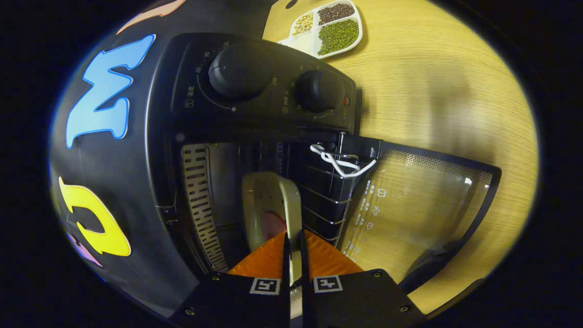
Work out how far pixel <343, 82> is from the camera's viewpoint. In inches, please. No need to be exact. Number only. 5
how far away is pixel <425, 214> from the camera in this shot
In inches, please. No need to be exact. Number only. 5
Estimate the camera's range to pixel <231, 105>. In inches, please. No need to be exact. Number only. 3
